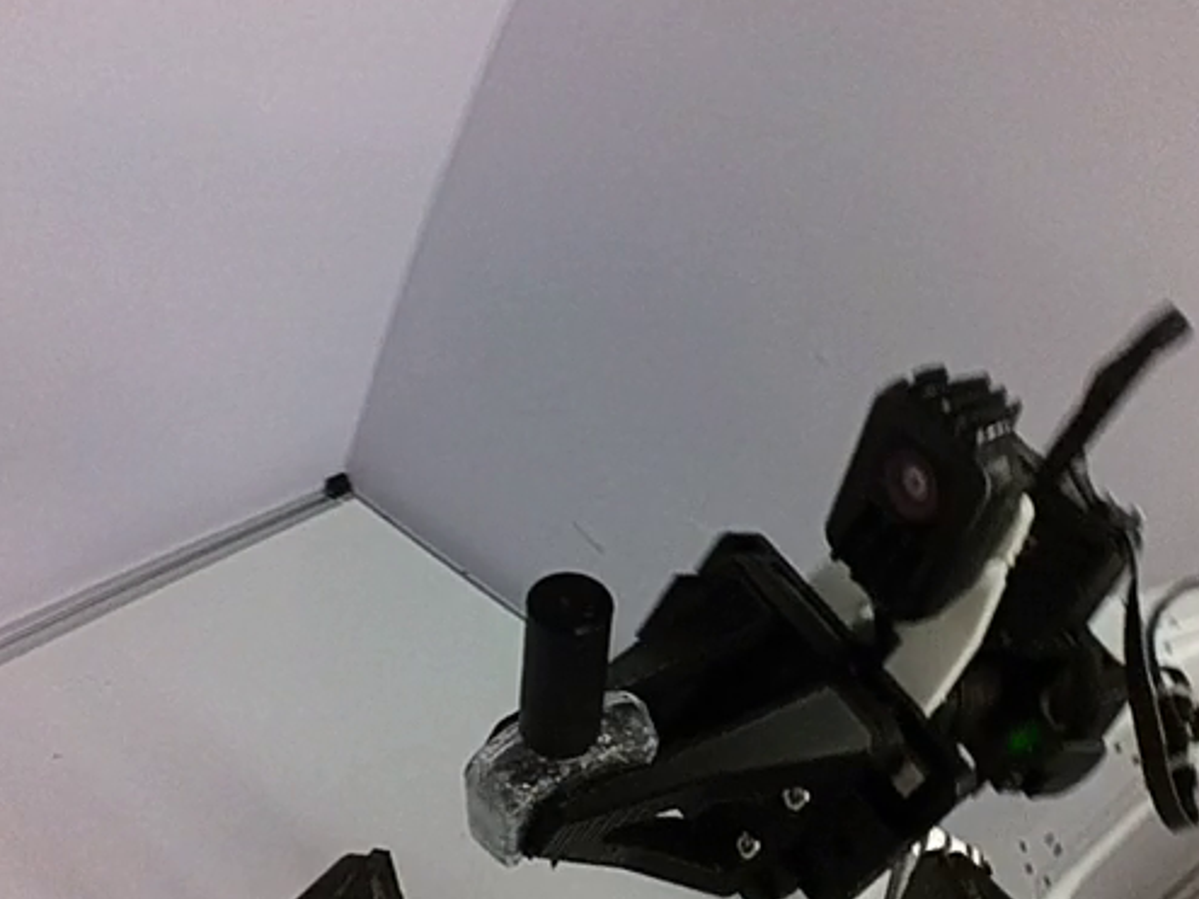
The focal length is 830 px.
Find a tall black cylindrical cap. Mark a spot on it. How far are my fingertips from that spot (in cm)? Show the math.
Where the fingertips would meet: pixel (666, 894), depth ≈ 9.4 cm
Tall black cylindrical cap: pixel (563, 648), depth ≈ 12.4 cm
Ahead = object depth − fingertip depth = 12.4 − 9.4 = 3.0 cm
Right of the fingertips ≈ -1.6 cm
Down from the fingertips ≈ -2.6 cm
Distance = √(ahead² + right² + down²) = √(3.0² + (-1.6)² + (-2.6)²) = 4.3 cm
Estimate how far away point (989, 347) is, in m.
0.64
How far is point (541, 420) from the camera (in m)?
0.81
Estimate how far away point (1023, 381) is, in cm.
63.5
